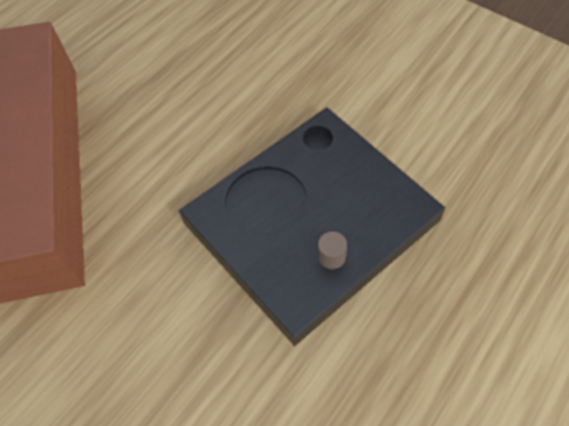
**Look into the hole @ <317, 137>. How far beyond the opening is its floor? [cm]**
approx. 0.9 cm

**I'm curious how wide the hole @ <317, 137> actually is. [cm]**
approx. 1.9 cm

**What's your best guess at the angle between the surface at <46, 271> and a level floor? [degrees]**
approx. 90°

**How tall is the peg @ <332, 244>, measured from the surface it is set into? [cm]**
approx. 1.5 cm

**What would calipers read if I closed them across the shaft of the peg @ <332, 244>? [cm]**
approx. 1.5 cm

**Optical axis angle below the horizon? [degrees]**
approx. 59°

